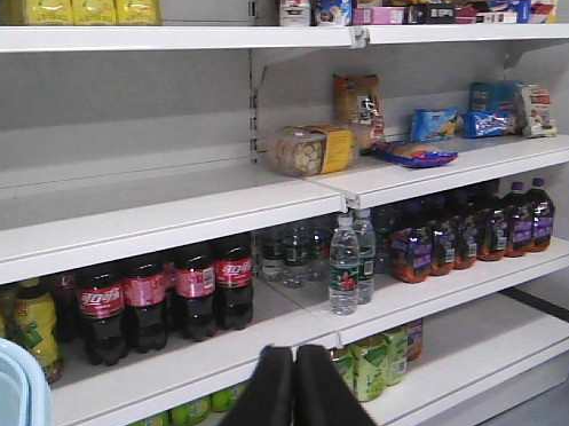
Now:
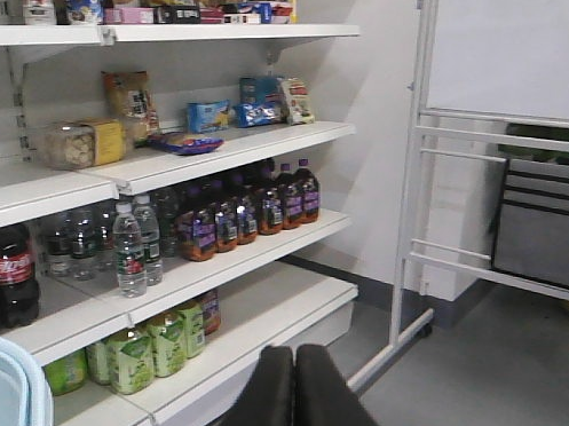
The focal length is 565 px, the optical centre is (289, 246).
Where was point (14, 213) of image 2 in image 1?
[247, 220]
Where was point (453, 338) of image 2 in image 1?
out of view
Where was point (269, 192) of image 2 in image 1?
[496, 214]
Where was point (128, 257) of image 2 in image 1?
[344, 272]
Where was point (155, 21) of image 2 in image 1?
[404, 21]
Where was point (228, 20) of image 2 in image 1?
[481, 19]
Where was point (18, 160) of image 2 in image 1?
[247, 162]
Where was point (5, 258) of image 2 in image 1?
[229, 261]
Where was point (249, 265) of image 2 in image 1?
[465, 294]
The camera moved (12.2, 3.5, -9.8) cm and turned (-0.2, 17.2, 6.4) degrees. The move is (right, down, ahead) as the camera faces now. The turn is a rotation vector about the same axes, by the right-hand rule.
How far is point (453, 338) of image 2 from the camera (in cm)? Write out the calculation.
Match in image 1: out of view, so can't triangulate
Depth by eye ≈ 192.8 cm
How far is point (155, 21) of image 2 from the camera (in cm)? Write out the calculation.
Match in image 1: (404, 21)
Lens distortion: small
Without the rotation = (404, 21) rotated by (0.2, -17.2, -6.4) degrees = (207, 19)
Parallax in x = 207 − 155 = 52 px
Pixels from centre = 207 − 289 = -82 px
Depth = (focal length × move right − pixels from centre × move ahead) / parallax = (565 × 12.2 − (-82) × (-9.8)) / 52 = (6893 − 803.6) / 52 = 6089.4 / 52 = 117.1 cm
